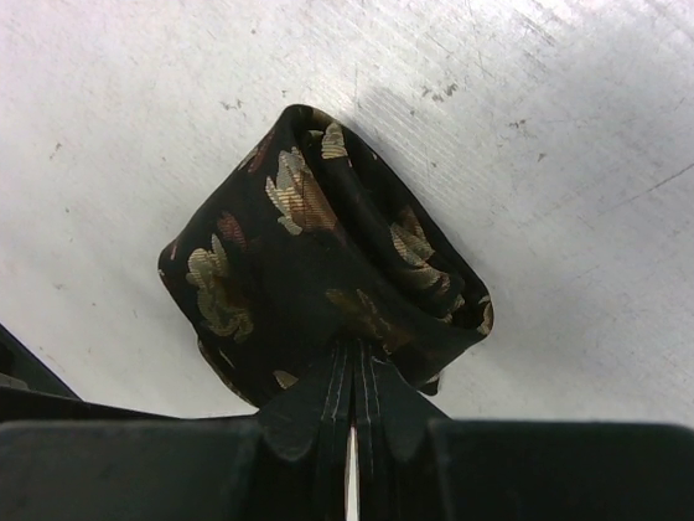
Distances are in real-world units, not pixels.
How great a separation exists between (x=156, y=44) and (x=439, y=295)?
0.144 m

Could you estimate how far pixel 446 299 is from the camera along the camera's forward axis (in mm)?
145

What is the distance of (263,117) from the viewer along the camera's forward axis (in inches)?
7.13

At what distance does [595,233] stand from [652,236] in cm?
1.6

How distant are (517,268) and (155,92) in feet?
0.507

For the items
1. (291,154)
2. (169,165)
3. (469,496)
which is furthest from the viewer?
(169,165)

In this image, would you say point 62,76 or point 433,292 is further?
point 62,76

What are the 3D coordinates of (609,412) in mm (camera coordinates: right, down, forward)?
(92, 53, 167)

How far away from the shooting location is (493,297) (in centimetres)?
16.9

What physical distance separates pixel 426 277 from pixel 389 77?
0.220 feet

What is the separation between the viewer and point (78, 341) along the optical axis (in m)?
0.275

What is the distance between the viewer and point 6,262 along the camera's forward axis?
27.6 cm

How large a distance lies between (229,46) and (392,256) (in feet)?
0.334

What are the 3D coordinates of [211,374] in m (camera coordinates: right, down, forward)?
(-0.067, 0.056, 0.240)

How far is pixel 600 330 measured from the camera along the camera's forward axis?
159mm

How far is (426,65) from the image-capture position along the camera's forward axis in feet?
0.500

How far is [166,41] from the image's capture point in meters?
0.186

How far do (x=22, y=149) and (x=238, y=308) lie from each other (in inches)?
6.55

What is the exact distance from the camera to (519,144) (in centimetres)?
14.9

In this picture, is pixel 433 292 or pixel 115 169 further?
pixel 115 169

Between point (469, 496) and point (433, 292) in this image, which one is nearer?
point (469, 496)

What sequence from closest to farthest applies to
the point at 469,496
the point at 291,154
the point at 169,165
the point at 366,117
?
1. the point at 469,496
2. the point at 291,154
3. the point at 366,117
4. the point at 169,165

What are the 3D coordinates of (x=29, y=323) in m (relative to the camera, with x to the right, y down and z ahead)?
(-0.188, 0.037, 0.288)
